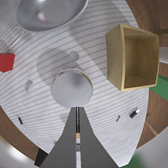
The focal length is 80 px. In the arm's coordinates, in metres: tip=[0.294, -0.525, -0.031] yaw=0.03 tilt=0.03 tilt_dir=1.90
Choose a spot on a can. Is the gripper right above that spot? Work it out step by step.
Can: pixel (71, 88)
Where the gripper would land: (77, 94)
Error right in the picture ≈ -0.011 m
Error up in the picture ≈ 0.012 m
Picture right, in the arm's axes = (cos(yaw), sin(yaw)) = (cos(0.03), sin(0.03)) = (1.000, 0.030)
Picture up, in the arm's axes = (-sin(yaw), cos(yaw)) = (-0.030, 1.000)
Move = error right × picture right + error up × picture up = -0.011 × (1.000, 0.030) + 0.012 × (-0.030, 1.000) = (-0.011, 0.012) m
Goal = tip + move = (0.294, -0.525) + (-0.011, 0.012) = (0.283, -0.513) m
Distance to move = √((-0.011)² + 0.012²) = 0.016 m
Lined up (within 0.02 m)? 0.016 < 0.02, so yes
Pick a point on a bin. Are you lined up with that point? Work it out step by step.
Bin: pixel (135, 58)
Where the gripper would land: (77, 94)
Error right in the picture ≈ 0.145 m
Error up in the picture ≈ 0.079 m
Picture right, in the arm's axes = (cos(yaw), sin(yaw)) = (cos(0.03), sin(0.03)) = (1.000, 0.030)
Picture up, in the arm's axes = (-sin(yaw), cos(yaw)) = (-0.030, 1.000)
Move = error right × picture right + error up × picture up = 0.145 × (1.000, 0.030) + 0.079 × (-0.030, 1.000) = (0.143, 0.083) m
Goal = tip + move = (0.294, -0.525) + (0.143, 0.083) = (0.437, -0.442) m
Distance to move = √(0.143² + 0.083²) = 0.165 m
Lined up (within 0.02 m)? 0.165 ≥ 0.02, so no
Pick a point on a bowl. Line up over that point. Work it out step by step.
Bowl: pixel (48, 14)
Where the gripper would land: (77, 94)
Error right in the picture ≈ -0.066 m
Error up in the picture ≈ 0.174 m
Picture right, in the arm's axes = (cos(yaw), sin(yaw)) = (cos(0.03), sin(0.03)) = (1.000, 0.030)
Picture up, in the arm's axes = (-sin(yaw), cos(yaw)) = (-0.030, 1.000)
Move = error right × picture right + error up × picture up = -0.066 × (1.000, 0.030) + 0.174 × (-0.030, 1.000) = (-0.071, 0.172) m
Goal = tip + move = (0.294, -0.525) + (-0.071, 0.172) = (0.223, -0.353) m
Distance to move = √((-0.071)² + 0.172²) = 0.186 m
Lined up to begin with (within 0.02 m)? 0.186 ≥ 0.02, so no
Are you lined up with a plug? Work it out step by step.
Plug: pixel (133, 113)
Where the gripper would land: (77, 94)
Error right in the picture ≈ 0.186 m
Error up in the picture ≈ -0.093 m
Picture right, in the arm's axes = (cos(yaw), sin(yaw)) = (cos(0.03), sin(0.03)) = (1.000, 0.030)
Picture up, in the arm's axes = (-sin(yaw), cos(yaw)) = (-0.030, 1.000)
Move = error right × picture right + error up × picture up = 0.186 × (1.000, 0.030) + (-0.093) × (-0.030, 1.000) = (0.189, -0.087) m
Goal = tip + move = (0.294, -0.525) + (0.189, -0.087) = (0.483, -0.612) m
Distance to move = √(0.189² + (-0.087)²) = 0.208 m
Lined up (within 0.02 m)? 0.208 ≥ 0.02, so no
